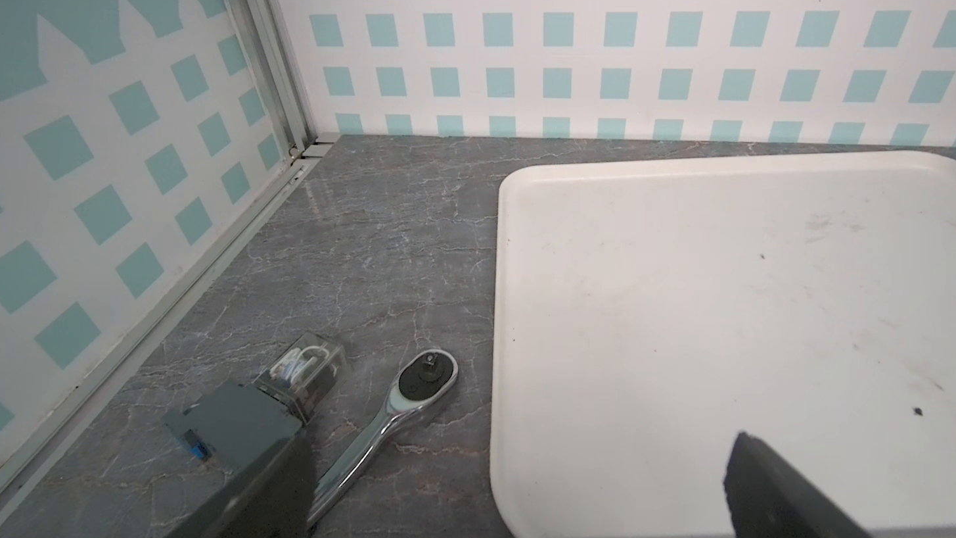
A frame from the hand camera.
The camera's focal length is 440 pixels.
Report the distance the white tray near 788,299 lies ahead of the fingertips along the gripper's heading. 0.155 m along the approach axis.
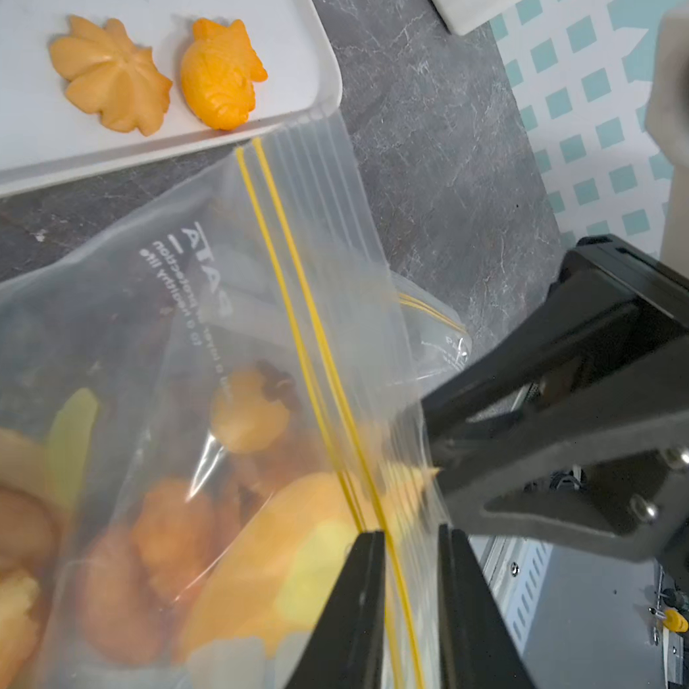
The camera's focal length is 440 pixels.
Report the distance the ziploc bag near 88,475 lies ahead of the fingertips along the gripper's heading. 0.046 m along the approach axis.
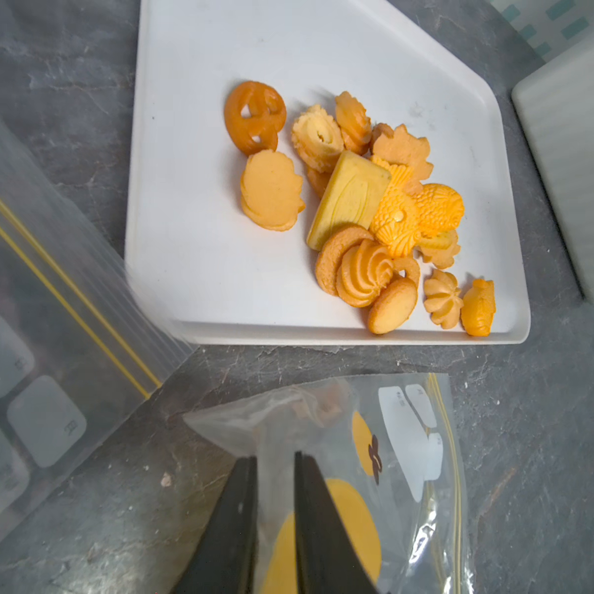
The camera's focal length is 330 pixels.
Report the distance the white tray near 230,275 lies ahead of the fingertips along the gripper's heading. 0.095 m along the approach axis.
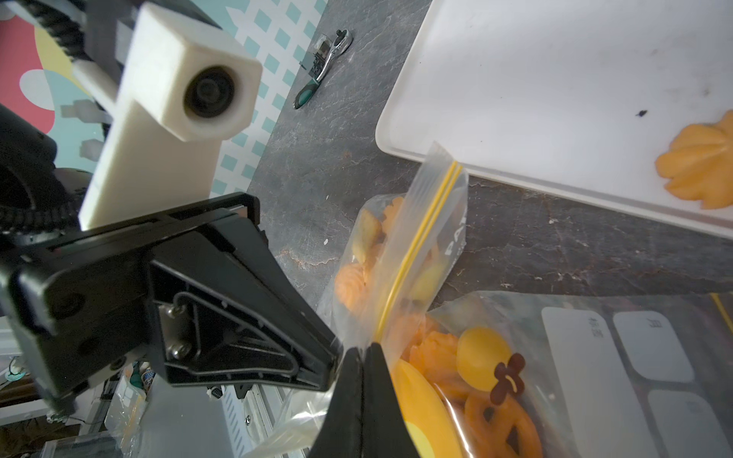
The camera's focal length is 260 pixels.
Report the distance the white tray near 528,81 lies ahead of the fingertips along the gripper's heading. 0.161 m along the approach axis.
